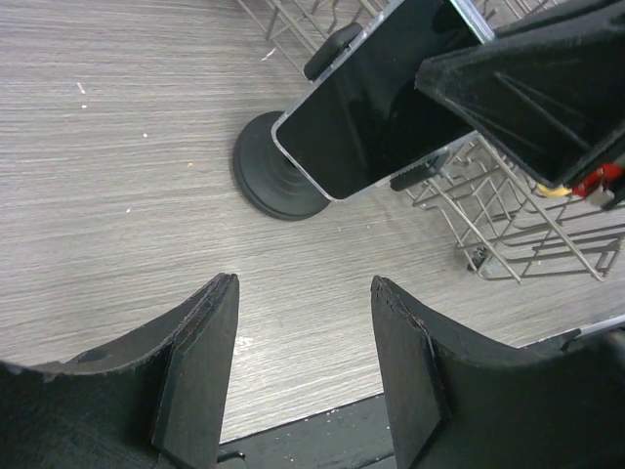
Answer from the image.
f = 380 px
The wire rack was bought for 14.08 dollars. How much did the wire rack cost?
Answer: The wire rack cost 14.08 dollars.
distance from camera to the dark screen at pixel (375, 112)?
Answer: It's about 20.9 centimetres away.
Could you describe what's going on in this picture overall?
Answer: A dark, flat device with a pale edge is held up on a holder with a round black base, which rests on a greyish wood-grain surface. A wire rack stands behind it with something red and yellow near the right edge. Black gripper fingers show at the bottom, and another dark gripper-like shape reaches in from the upper right.
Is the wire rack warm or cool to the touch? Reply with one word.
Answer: Unknown
Out of the spot at pixel (198, 107) and the spot at pixel (582, 152), which one is the farther away?
Answer: The spot at pixel (198, 107) is further.
Tell me if the spot at pixel (568, 220) is nearer to the camera than 28 centimetres.
Answer: nope
